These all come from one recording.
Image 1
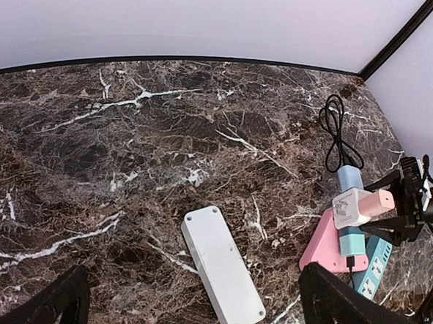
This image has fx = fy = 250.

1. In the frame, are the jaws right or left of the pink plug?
Left
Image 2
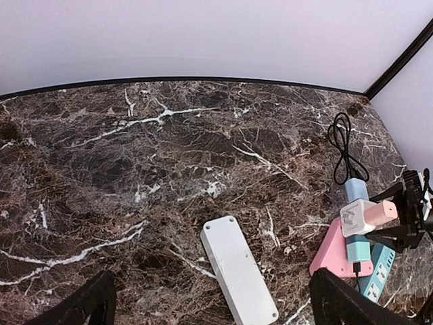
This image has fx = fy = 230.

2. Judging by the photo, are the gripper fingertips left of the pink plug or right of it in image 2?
Left
